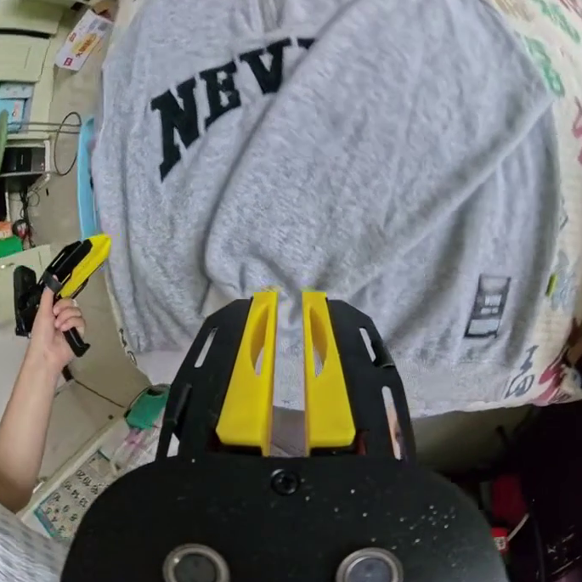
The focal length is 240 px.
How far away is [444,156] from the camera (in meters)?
0.22

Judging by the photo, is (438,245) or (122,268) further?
(122,268)

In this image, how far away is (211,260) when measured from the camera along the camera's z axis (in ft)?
1.07

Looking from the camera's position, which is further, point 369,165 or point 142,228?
point 142,228

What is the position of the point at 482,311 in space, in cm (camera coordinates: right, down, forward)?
(26.9, 2.6, 27.4)

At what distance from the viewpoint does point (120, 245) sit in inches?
15.69

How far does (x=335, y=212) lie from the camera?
0.28m

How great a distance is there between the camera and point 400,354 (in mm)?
305

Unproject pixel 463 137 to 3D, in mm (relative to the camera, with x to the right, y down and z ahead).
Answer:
(205, -186, 210)

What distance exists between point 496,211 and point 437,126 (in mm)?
129

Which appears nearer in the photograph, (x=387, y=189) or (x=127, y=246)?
(x=387, y=189)

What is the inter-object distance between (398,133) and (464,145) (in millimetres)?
85

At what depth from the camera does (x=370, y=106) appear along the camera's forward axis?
0.23 m

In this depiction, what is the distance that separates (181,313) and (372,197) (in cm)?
34.1

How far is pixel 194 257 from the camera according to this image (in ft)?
1.15

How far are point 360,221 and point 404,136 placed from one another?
0.12 metres

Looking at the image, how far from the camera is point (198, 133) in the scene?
0.29 m

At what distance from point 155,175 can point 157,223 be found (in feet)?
0.27

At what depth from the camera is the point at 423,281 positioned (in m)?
0.28

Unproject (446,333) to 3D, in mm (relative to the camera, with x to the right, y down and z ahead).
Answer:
(209, 55, 280)

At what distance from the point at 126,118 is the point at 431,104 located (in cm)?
49.1
